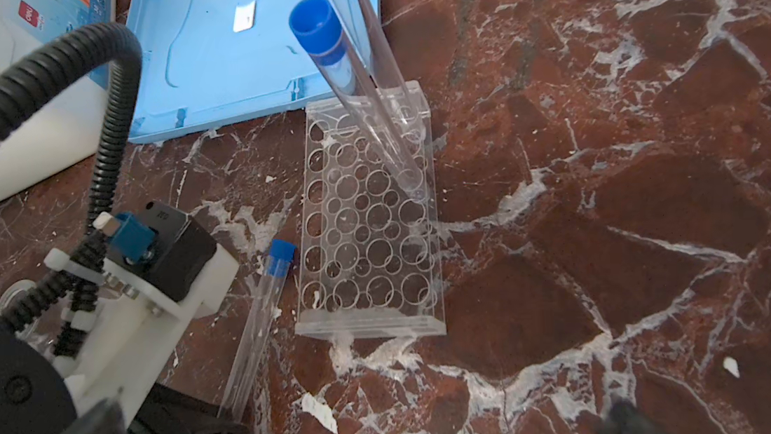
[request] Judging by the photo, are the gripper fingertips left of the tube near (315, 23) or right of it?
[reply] Right.
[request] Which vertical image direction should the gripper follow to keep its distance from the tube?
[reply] Down.
